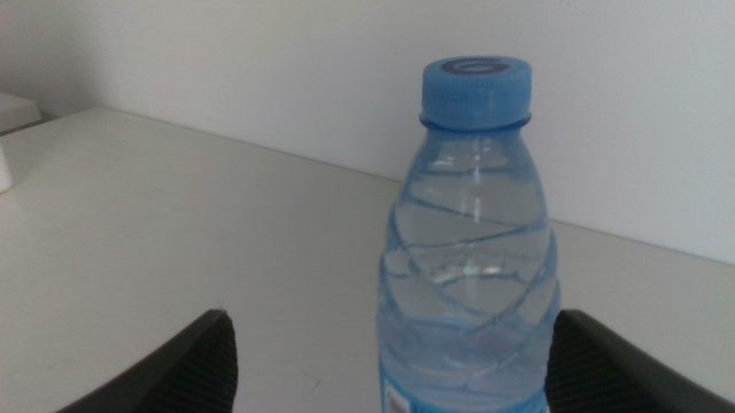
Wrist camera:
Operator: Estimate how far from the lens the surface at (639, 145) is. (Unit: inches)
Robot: I'd estimate 13.3 inches.
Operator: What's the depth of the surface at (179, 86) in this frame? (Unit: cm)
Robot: The surface at (179, 86) sits about 57.5 centimetres away.
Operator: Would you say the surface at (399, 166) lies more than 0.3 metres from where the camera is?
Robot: yes
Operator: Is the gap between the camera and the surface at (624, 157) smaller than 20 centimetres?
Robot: no
